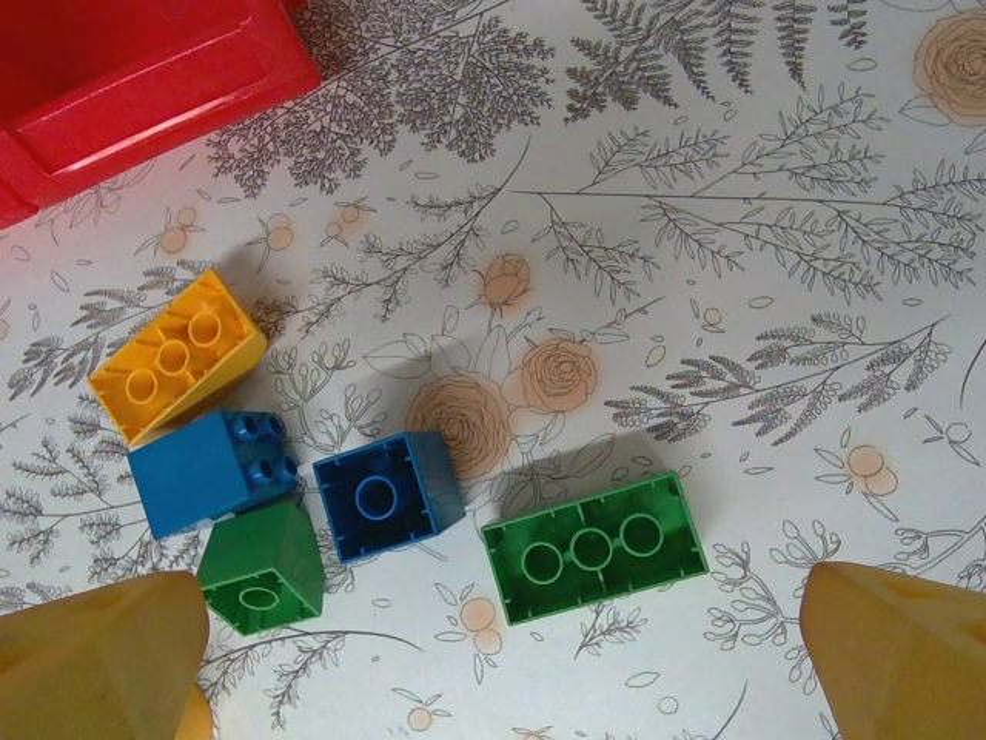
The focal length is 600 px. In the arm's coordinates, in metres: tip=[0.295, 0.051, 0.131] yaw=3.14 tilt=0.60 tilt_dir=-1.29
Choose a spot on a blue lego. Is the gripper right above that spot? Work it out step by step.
Blue lego: pixel (392, 494)
Where the gripper would land: (563, 522)
Error right in the picture ≈ -0.051 m
Error up in the picture ≈ 0.011 m
Picture right, in the arm's axes = (cos(yaw), sin(yaw)) = (cos(3.14), sin(3.14)) = (-1.000, 0.002)
Picture up, in the arm's axes = (-sin(yaw), cos(yaw)) = (-0.002, -1.000)
Move = error right × picture right + error up × picture up = -0.051 × (-1.000, 0.002) + 0.011 × (-0.002, -1.000) = (0.051, -0.011) m
Goal = tip + move = (0.295, 0.051) + (0.051, -0.011) = (0.346, 0.040) m
Distance to move = √(0.051² + (-0.011)²) = 0.052 m
Lined up (within 0.02 m)? 0.052 ≥ 0.02, so no
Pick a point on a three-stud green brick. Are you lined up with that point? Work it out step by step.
Three-stud green brick: pixel (624, 540)
Where the gripper would land: (563, 522)
Error right in the picture ≈ 0.019 m
Error up in the picture ≈ -0.005 m
Picture right, in the arm's axes = (cos(yaw), sin(yaw)) = (cos(3.14), sin(3.14)) = (-1.000, 0.002)
Picture up, in the arm's axes = (-sin(yaw), cos(yaw)) = (-0.002, -1.000)
Move = error right × picture right + error up × picture up = 0.019 × (-1.000, 0.002) + (-0.005) × (-0.002, -1.000) = (-0.019, 0.005) m
Goal = tip + move = (0.295, 0.051) + (-0.019, 0.005) = (0.276, 0.056) m
Distance to move = √((-0.019)² + 0.005²) = 0.01965 m
Lined up (within 0.02 m)? 0.01965 < 0.02, so yes
